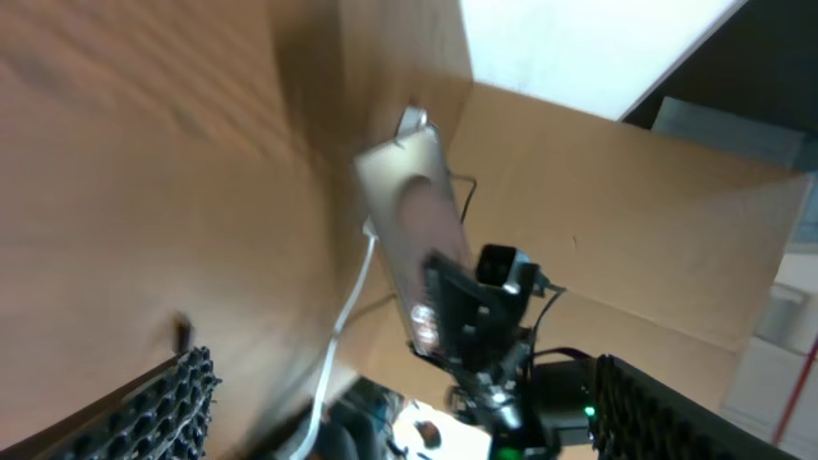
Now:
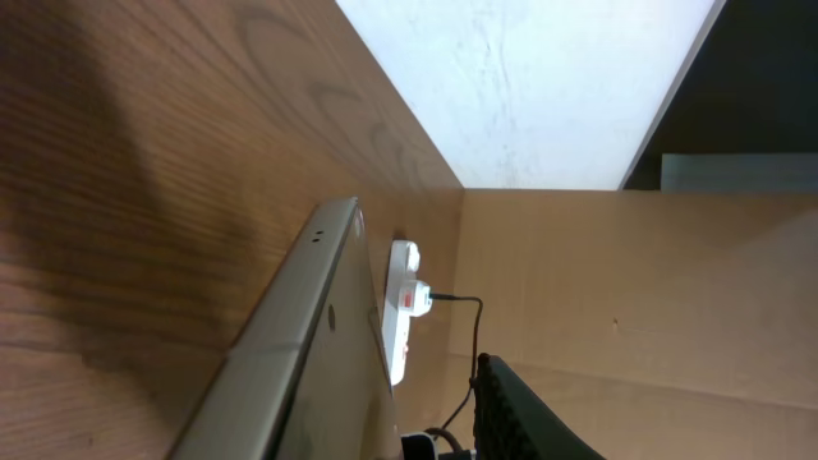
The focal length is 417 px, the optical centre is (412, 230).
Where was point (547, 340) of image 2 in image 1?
[510, 240]
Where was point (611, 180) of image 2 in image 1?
[615, 110]
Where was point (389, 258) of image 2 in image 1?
[401, 118]
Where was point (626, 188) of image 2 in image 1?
[625, 121]
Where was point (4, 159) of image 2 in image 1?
out of view
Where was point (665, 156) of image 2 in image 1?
[666, 99]
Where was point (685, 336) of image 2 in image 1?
[627, 264]
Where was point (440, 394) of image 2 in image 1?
hidden
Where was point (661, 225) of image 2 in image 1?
[643, 164]
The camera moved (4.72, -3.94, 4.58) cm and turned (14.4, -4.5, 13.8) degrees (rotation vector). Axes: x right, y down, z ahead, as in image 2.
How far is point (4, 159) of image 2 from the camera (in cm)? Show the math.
In image 1: out of view, so can't triangulate
Depth ≈ 18.0 cm
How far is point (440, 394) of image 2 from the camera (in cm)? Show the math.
In image 1: hidden, so can't triangulate
Depth ≈ 97.1 cm
